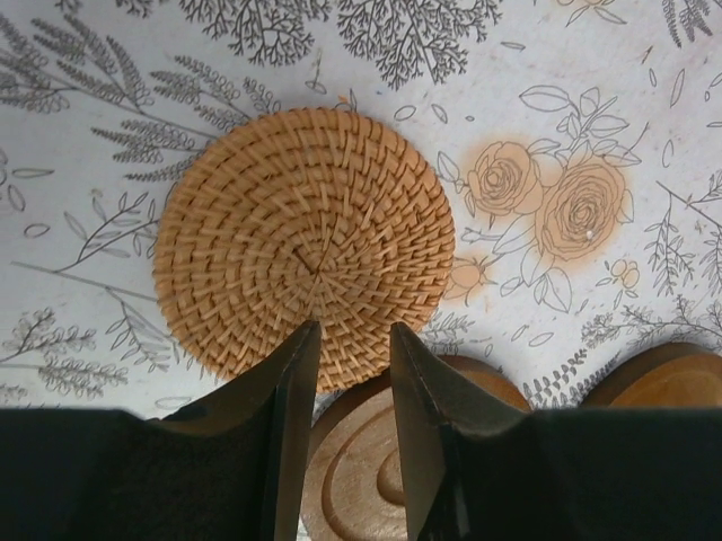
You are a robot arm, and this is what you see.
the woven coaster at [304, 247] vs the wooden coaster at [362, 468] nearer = woven coaster
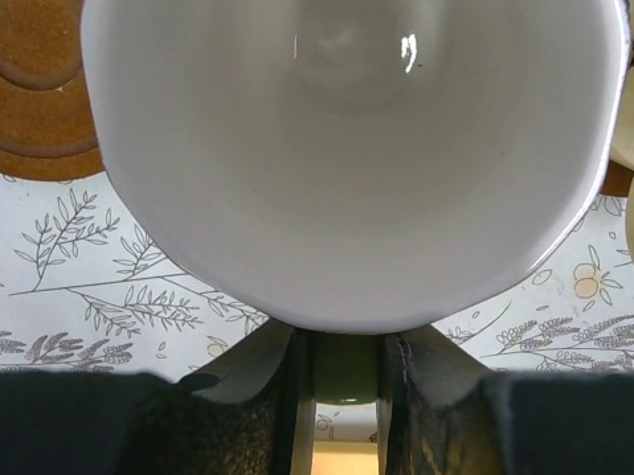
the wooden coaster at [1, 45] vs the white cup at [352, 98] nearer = white cup
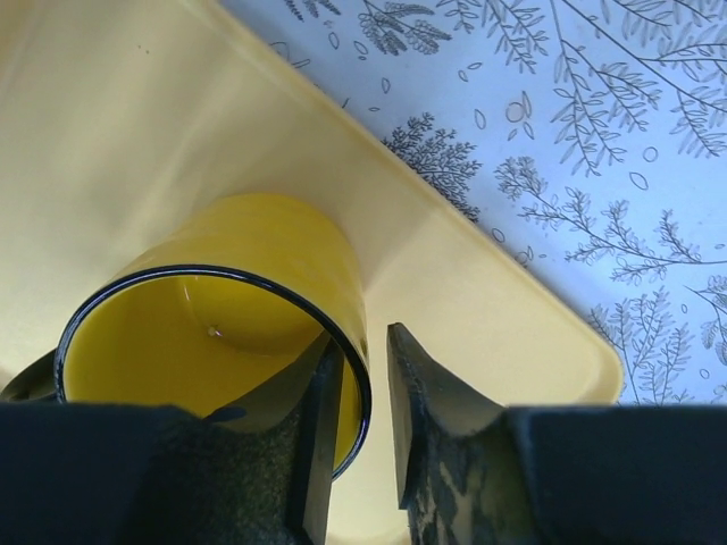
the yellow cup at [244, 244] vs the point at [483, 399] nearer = point at [483, 399]
